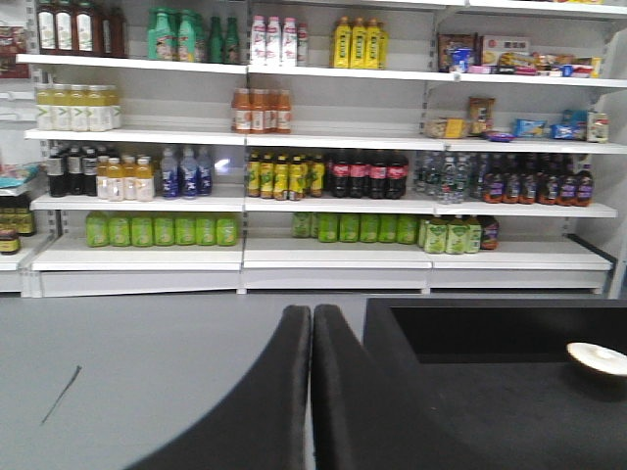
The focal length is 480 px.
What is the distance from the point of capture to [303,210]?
7.370 ft

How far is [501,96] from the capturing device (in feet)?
8.142

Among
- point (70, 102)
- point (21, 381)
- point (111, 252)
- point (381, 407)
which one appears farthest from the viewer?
point (111, 252)

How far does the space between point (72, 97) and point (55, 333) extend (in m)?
0.953

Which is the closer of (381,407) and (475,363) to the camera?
(381,407)

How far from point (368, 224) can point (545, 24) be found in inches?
50.56

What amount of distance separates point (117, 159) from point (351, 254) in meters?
1.156

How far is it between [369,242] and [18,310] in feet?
5.288

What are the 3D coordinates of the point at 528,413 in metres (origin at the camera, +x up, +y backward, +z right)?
(-0.212, -0.533, 0.239)

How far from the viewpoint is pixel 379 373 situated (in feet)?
0.283

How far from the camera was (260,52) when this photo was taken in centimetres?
207.9

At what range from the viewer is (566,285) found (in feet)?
7.928

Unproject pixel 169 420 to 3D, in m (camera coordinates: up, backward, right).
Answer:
(-0.602, -1.467, -0.415)

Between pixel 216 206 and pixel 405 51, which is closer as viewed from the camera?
pixel 216 206

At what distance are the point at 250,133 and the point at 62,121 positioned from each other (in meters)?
0.778

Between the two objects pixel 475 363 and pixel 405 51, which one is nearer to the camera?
pixel 475 363

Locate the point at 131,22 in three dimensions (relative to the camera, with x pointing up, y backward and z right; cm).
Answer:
(89.2, -220.7, -79.6)

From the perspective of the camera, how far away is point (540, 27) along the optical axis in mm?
2360

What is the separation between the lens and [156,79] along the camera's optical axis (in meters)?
2.298

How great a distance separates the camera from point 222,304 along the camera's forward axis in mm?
2173

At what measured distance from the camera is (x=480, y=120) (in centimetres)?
240.3

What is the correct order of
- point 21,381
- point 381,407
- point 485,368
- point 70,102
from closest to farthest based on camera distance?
point 381,407, point 485,368, point 21,381, point 70,102

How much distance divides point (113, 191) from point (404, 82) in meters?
1.470
